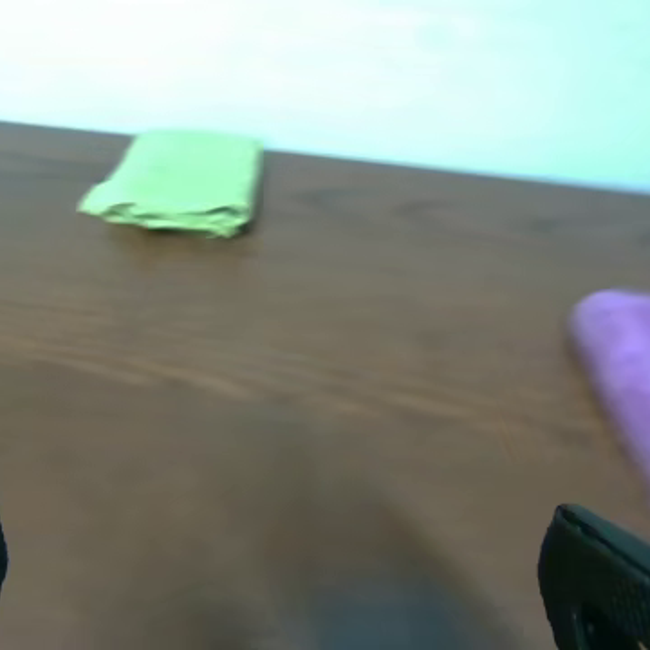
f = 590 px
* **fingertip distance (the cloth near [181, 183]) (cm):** 40.8
